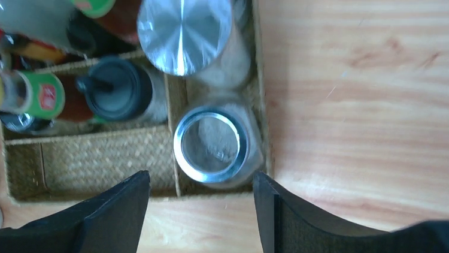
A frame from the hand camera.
1. Based on this wrist cam shot, is the grey cap at pixel (184, 26) left of where the TCP is now? Answer in JSON.
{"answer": true}
2. The woven tray at pixel (64, 168) is to the right of the end effector, true? Answer in JSON.
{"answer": false}
3. Tell me how much farther the gripper must advance to line up with the grey cap at pixel (184, 26). I need it in cm. Answer in JSON.
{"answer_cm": 9.1}
